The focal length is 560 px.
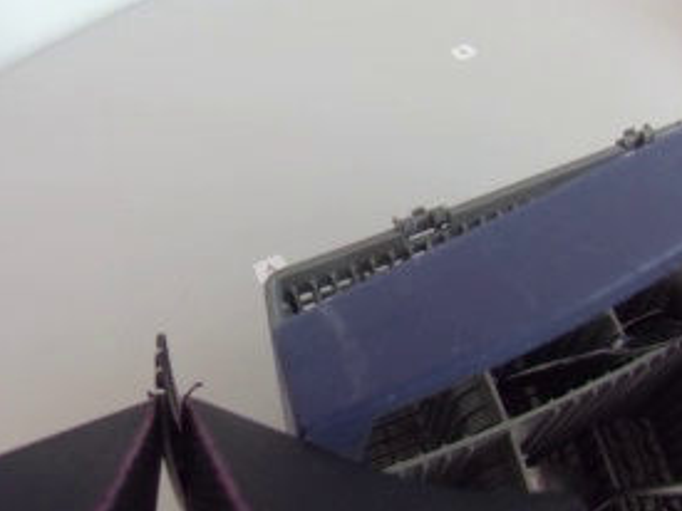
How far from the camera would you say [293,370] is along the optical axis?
0.076 m

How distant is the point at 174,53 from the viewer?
46.5 centimetres

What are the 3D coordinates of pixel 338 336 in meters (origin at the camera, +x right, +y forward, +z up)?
(0.000, 0.077, -0.011)

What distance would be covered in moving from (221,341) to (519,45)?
32.1cm

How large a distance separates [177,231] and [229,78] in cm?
15.2

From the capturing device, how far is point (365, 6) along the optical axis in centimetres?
46.4

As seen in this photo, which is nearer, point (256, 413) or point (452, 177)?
point (256, 413)

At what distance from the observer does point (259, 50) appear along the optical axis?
1.467 feet

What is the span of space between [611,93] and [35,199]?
0.451 metres

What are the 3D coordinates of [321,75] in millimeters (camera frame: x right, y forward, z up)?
(-10, 418, 137)

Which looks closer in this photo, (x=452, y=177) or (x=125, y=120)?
(x=452, y=177)

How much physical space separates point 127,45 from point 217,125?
17.0cm

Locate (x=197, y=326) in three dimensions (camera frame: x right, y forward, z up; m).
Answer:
(-0.082, 0.313, -0.041)

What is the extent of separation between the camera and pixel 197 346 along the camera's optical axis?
306 mm

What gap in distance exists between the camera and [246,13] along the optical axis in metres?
0.482

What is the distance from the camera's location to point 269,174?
0.369 meters

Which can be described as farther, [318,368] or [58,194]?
[58,194]

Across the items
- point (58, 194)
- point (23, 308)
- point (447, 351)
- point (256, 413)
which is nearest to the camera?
point (447, 351)

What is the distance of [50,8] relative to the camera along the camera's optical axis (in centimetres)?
49.1

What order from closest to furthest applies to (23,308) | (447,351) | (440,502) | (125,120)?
(440,502) → (447,351) → (23,308) → (125,120)

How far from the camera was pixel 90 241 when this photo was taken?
1.171 feet

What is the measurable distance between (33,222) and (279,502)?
0.396 meters

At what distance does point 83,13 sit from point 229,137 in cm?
28.0
